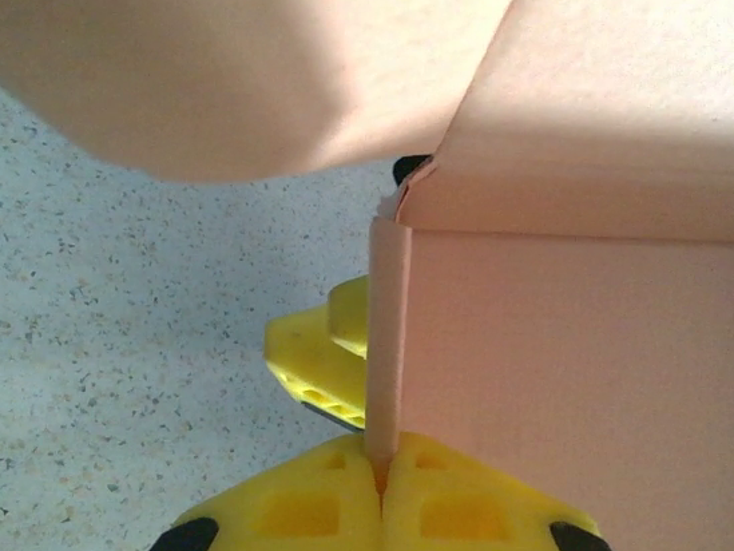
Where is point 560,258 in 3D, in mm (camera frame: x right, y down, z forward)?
(47, -4, 124)

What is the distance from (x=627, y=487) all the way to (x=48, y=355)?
20.9 centimetres

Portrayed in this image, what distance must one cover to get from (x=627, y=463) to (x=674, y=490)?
1.4 centimetres

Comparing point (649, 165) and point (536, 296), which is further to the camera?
point (536, 296)

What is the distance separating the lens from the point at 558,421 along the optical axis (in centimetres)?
12.2

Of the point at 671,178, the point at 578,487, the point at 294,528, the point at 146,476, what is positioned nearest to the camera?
the point at 294,528

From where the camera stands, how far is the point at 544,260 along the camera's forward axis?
0.407 feet

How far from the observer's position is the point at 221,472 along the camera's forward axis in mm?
254

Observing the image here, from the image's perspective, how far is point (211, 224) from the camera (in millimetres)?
311

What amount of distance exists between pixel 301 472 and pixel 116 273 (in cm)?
20.5

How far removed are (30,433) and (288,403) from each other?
141 mm

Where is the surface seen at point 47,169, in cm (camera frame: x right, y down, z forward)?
(-14.6, -4.8, 23.7)

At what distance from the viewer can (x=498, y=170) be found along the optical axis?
0.09m

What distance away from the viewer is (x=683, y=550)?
0.12 meters

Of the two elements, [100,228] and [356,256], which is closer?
[100,228]

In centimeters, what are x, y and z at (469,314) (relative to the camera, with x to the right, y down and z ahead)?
(2.4, 0.9, 12.1)

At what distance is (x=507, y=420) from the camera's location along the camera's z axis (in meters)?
0.12

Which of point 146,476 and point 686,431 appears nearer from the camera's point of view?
point 686,431

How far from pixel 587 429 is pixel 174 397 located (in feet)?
0.63

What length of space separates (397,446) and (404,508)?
16 millimetres

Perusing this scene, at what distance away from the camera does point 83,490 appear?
200mm

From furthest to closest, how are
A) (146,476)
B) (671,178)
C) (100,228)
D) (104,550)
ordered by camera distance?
(100,228) → (146,476) → (104,550) → (671,178)

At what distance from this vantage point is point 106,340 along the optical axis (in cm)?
23.0
